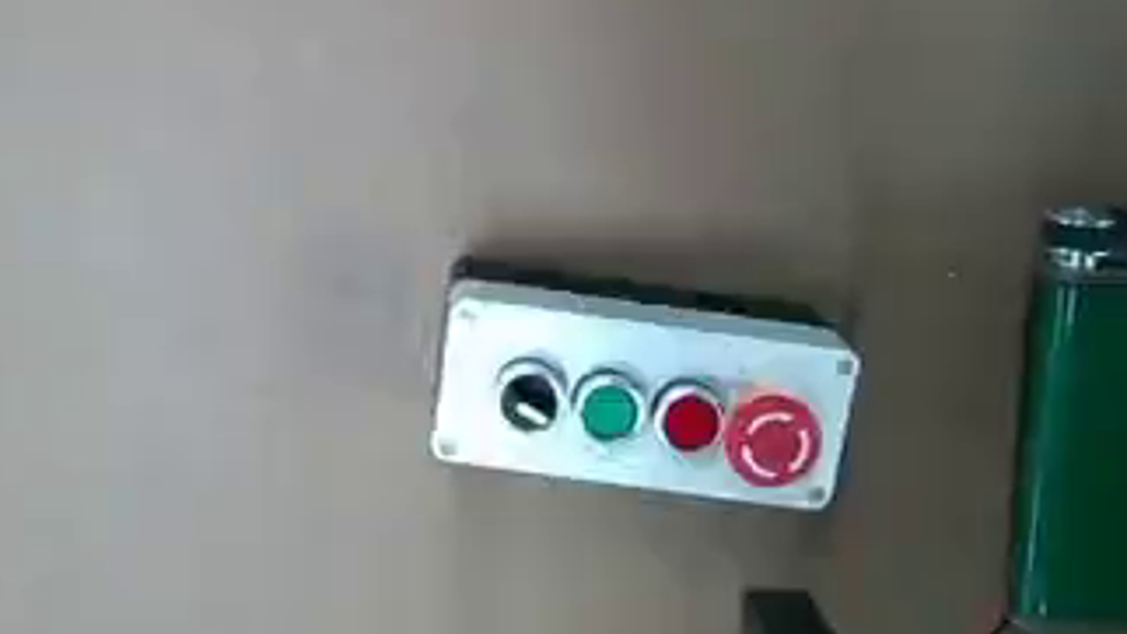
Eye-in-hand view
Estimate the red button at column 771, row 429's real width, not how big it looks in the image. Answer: 3.8 centimetres
